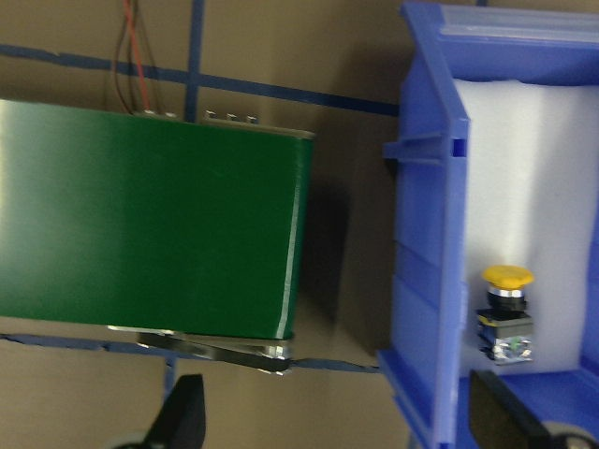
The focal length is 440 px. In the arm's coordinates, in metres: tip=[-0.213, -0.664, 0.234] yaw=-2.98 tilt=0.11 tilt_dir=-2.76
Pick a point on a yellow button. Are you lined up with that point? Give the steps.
Yellow button: at (504, 276)
Spot straight below the gripper: (295, 284)
Gap right in the picture ≈ 0.178 m
Gap up in the picture ≈ -0.008 m
Picture right, in the arm's axes = (cos(yaw), sin(yaw)) = (cos(-2.98), sin(-2.98)) = (-0.987, -0.161)
Picture up, in the arm's axes = (-sin(yaw), cos(yaw)) = (0.161, -0.987)
Move = gap right × picture right + gap up × picture up = 0.178 × (-0.987, -0.161) + (-0.008) × (0.161, -0.987) = (-0.177, -0.021) m
Target = tip + move = (-0.213, -0.664) + (-0.177, -0.021) = (-0.390, -0.685) m
Length of the move = √((-0.177)² + (-0.021)²) = 0.178 m
Lined up (within 0.02 m)? 0.178 ≥ 0.02, so no
